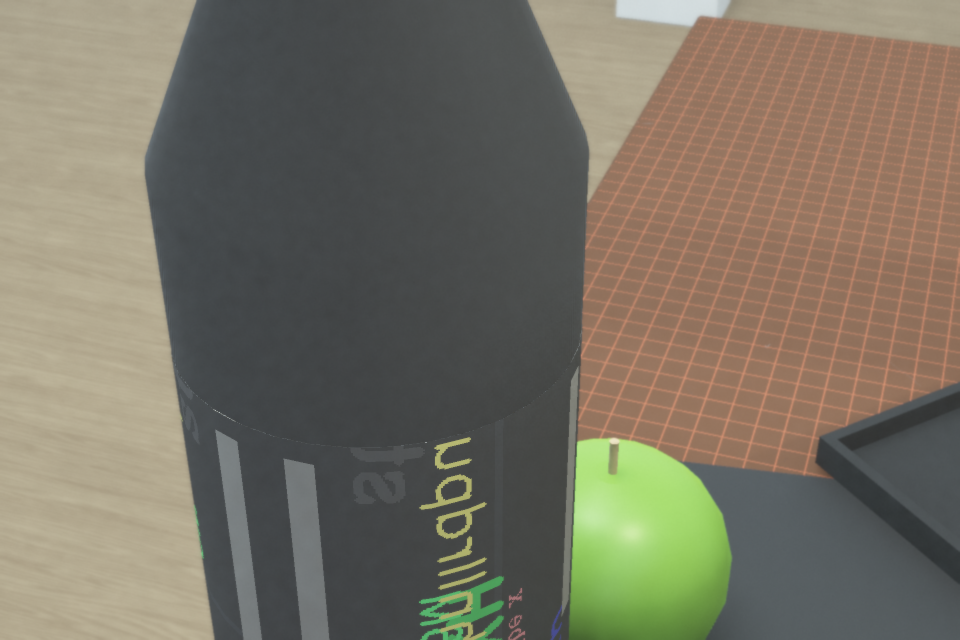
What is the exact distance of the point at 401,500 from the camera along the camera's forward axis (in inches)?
9.42

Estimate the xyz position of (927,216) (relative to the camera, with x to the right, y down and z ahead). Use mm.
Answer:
(191, -44, 604)

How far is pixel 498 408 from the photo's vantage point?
23.7 cm

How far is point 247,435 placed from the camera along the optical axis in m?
0.238

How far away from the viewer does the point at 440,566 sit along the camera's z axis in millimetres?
250

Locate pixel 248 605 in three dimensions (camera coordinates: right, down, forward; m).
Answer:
(-0.043, 0.053, 0.264)

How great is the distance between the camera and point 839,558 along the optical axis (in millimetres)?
426

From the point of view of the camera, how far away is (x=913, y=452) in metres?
0.463

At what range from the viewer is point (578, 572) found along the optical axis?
0.351m

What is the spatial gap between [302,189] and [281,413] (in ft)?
0.133

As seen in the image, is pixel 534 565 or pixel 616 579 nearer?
pixel 534 565

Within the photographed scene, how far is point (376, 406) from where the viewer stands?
22.8 centimetres

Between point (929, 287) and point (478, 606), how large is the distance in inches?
13.86

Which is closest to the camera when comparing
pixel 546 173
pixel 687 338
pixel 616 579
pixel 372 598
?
pixel 546 173

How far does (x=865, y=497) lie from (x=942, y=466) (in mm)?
32

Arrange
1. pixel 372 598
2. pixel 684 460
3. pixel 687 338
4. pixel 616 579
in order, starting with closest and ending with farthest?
1. pixel 372 598
2. pixel 616 579
3. pixel 684 460
4. pixel 687 338

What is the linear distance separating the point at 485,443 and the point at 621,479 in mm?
131

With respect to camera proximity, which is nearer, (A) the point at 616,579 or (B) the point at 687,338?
(A) the point at 616,579

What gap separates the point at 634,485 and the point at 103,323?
155.5 cm

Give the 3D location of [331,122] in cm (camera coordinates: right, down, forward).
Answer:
(-2.2, -2.9, 20.9)

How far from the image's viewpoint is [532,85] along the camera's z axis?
0.733 feet

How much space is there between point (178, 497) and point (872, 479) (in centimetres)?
119.8
